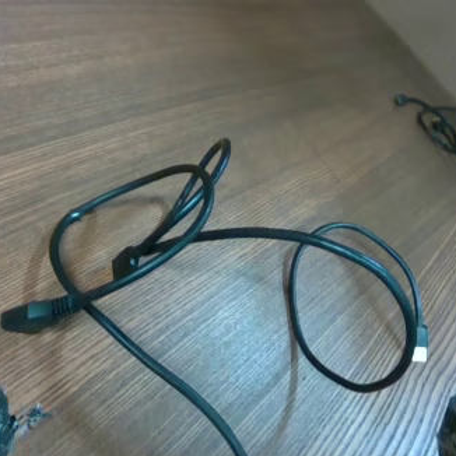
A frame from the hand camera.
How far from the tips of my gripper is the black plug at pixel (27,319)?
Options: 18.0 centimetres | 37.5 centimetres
18.0 centimetres

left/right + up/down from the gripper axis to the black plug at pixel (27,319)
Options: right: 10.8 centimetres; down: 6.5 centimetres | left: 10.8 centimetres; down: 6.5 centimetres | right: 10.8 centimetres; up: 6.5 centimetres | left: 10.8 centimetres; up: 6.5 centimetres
left: 10.8 centimetres; down: 6.5 centimetres

